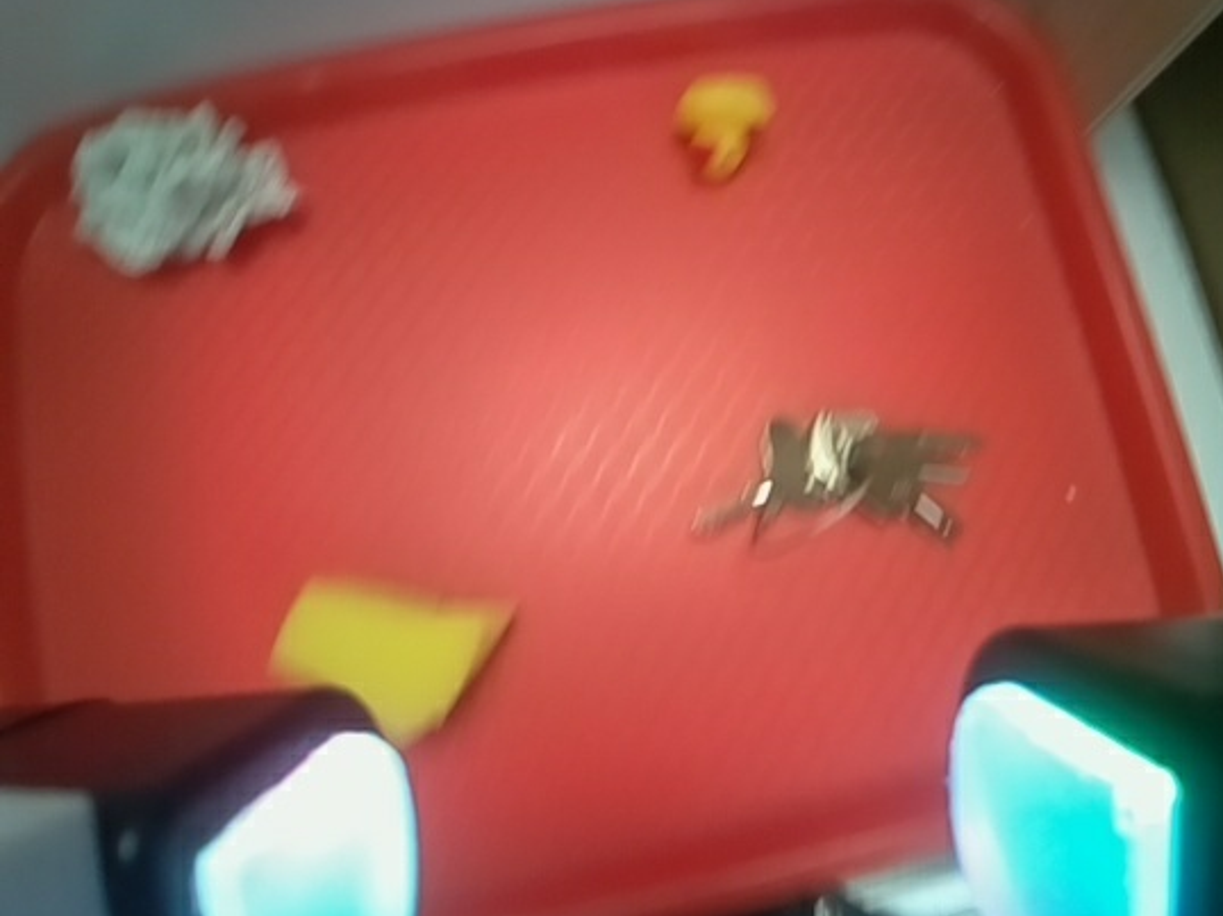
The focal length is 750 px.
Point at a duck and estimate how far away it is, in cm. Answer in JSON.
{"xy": [724, 123], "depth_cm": 25.7}
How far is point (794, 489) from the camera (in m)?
0.249
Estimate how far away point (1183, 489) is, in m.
0.247
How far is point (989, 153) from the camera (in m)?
0.277
